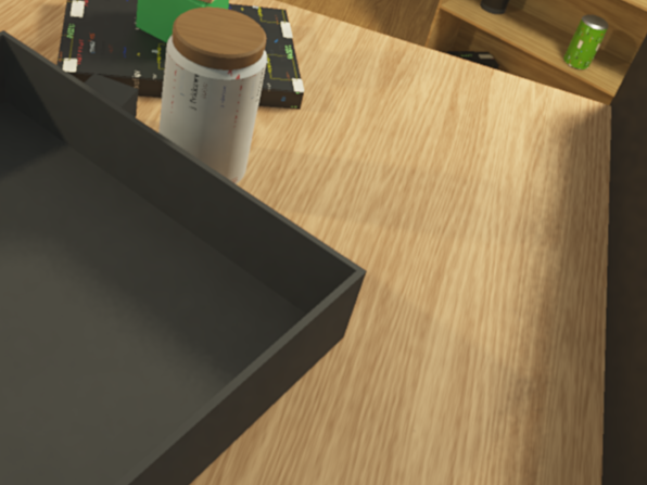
Depth to the jar at <213, 87>, please. Give it in mm.
677 millimetres.
Depth reading at pixel <584, 276> in mm?
786 millimetres.
Tell me whether pixel <322, 140> is closer to the camera than pixel <106, 415>. True or false?
False.
